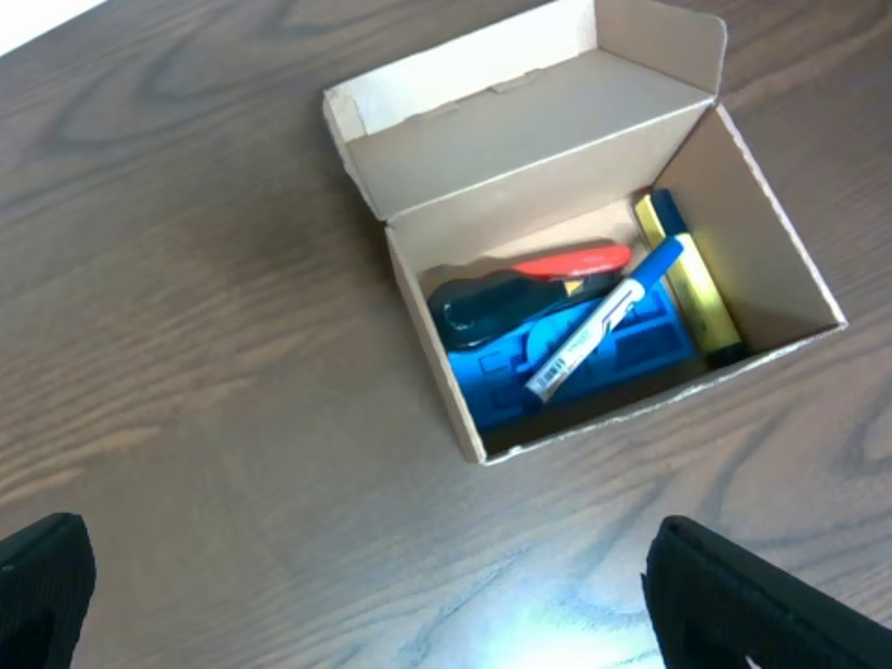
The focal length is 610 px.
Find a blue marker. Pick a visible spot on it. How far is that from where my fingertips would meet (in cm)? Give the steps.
Where the fingertips would meet: pixel (357, 549), depth ≈ 9.5 cm
Blue marker: pixel (632, 287), depth ≈ 36.0 cm
Forward = object depth − fingertip depth = 36.0 − 9.5 = 26.5 cm
Right of the fingertips ≈ 16.2 cm
Down from the fingertips ≈ -6.3 cm
Distance = √(forward² + right² + down²) = √(26.5² + 16.2² + (-6.3)²) = 31.7 cm
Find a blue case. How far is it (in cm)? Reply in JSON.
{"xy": [645, 344], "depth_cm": 37.1}
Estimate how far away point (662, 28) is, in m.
0.348
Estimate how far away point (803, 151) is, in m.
0.410
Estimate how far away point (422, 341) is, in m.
0.372
